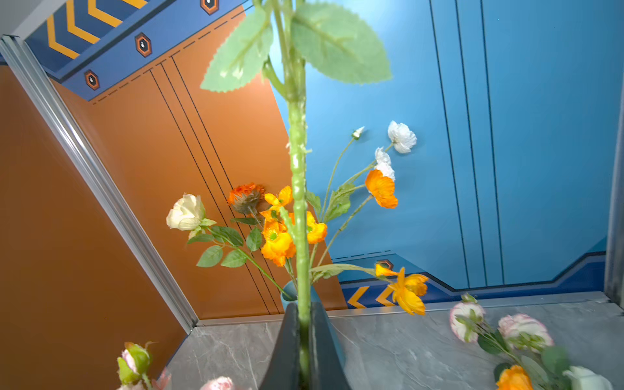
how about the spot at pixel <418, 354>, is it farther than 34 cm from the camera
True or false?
true
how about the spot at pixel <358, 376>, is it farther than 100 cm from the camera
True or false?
false
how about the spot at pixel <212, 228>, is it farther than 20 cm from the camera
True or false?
true
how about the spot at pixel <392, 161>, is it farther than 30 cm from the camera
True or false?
true
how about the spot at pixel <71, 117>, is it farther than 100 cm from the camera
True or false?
false
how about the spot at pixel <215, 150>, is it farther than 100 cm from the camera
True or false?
false
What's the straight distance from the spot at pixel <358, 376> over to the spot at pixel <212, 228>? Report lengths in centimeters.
44.0 cm
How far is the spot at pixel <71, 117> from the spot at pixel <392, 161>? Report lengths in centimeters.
88.6 cm
